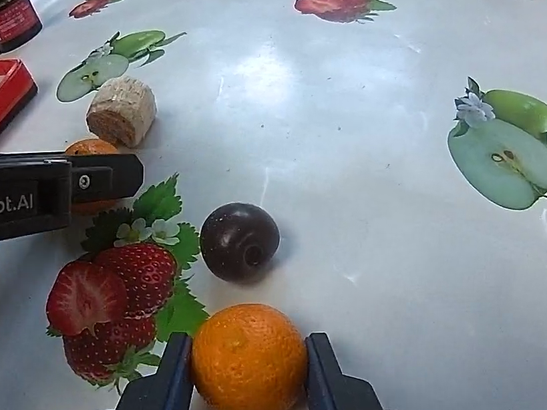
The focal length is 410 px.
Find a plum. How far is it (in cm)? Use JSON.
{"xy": [240, 235], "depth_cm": 13.5}
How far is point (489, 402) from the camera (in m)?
0.106
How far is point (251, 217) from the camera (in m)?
0.137
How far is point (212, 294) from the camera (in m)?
0.148
